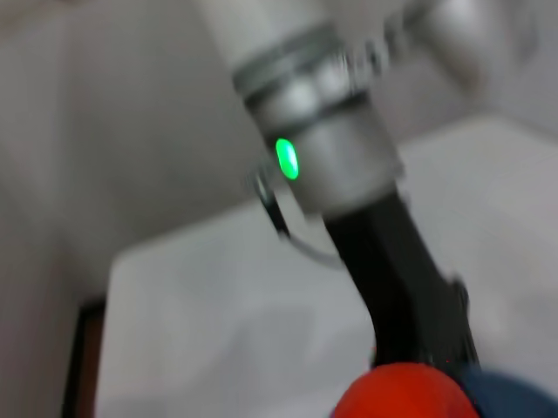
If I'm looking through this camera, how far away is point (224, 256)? about 67.4 centimetres
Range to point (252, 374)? about 48.9 centimetres
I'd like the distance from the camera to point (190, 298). about 62.3 centimetres
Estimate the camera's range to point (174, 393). about 50.3 centimetres
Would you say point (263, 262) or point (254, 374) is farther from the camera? point (263, 262)
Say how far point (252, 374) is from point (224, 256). about 21.2 centimetres
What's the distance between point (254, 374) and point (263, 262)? about 17.2 centimetres
